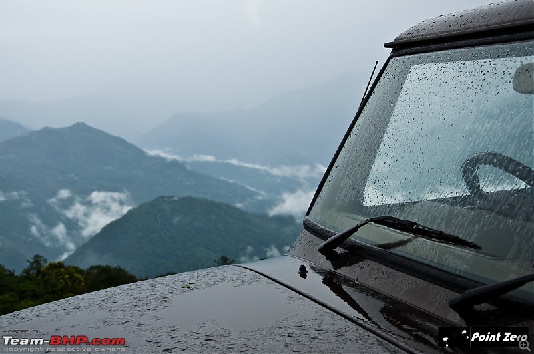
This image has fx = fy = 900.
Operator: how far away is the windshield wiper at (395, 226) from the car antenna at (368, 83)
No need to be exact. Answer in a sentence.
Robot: The real-world distance between the car antenna at (368, 83) and the windshield wiper at (395, 226) is approximately 49 centimetres.
